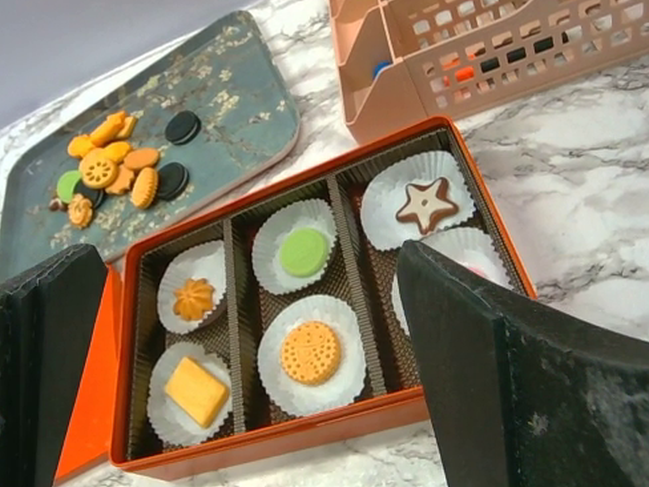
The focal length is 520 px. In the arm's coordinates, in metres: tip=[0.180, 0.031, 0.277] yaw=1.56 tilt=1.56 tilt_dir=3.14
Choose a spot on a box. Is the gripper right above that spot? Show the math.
Box: pixel (258, 429)
Spot straight below the gripper: (461, 446)
Offset right in the image ≈ -0.115 m
Offset up in the image ≈ 0.014 m
Image right, in the arm's axes = (cos(yaw), sin(yaw)) = (cos(1.56), sin(1.56)) = (0.011, 1.000)
Image up, in the arm's axes = (-sin(yaw), cos(yaw)) = (-1.000, 0.011)
Move = offset right × image right + offset up × image up = -0.115 × (0.011, 1.000) + 0.014 × (-1.000, 0.011) = (-0.015, -0.115) m
Target = tip + move = (0.180, 0.031) + (-0.015, -0.115) = (0.165, -0.084) m
Distance to move = √((-0.015)² + (-0.115)²) = 0.116 m
Lined up (within 0.02 m)? 0.116 ≥ 0.02, so no
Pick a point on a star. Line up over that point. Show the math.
Star: pixel (427, 205)
Spot straight below the gripper: (461, 446)
Offset right in the image ≈ 0.019 m, ignoring height (the point only appears left of the landing spot because of the viewpoint)
Offset up in the image ≈ 0.173 m
Image right, in the arm's axes = (cos(yaw), sin(yaw)) = (cos(1.56), sin(1.56)) = (0.011, 1.000)
Image up, in the arm's axes = (-sin(yaw), cos(yaw)) = (-1.000, 0.011)
Move = offset right × image right + offset up × image up = 0.019 × (0.011, 1.000) + 0.173 × (-1.000, 0.011) = (-0.173, 0.021) m
Target = tip + move = (0.180, 0.031) + (-0.173, 0.021) = (0.007, 0.052) m
Distance to move = √((-0.173)² + 0.021²) = 0.174 m
Lined up before the move (within 0.02 m)? 0.174 ≥ 0.02, so no
